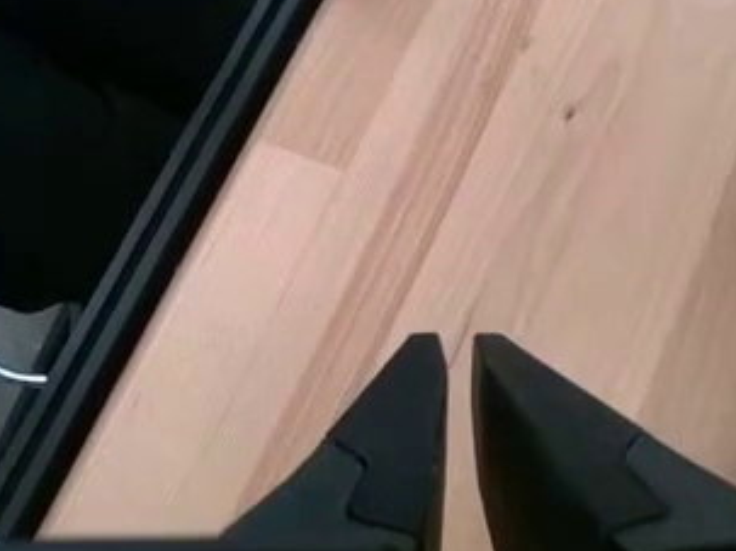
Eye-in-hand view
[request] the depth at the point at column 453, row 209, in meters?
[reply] The camera is separated from the point at column 453, row 209 by 0.313 m.
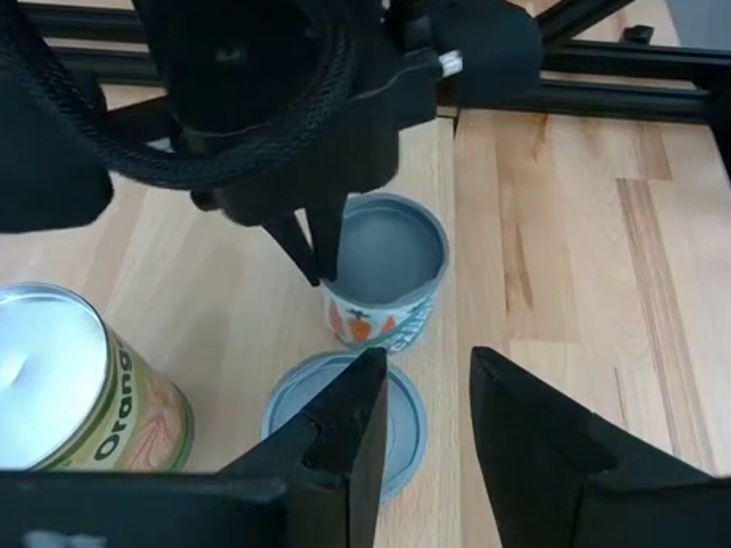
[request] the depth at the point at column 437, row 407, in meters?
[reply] The camera is separated from the point at column 437, row 407 by 0.263 m.
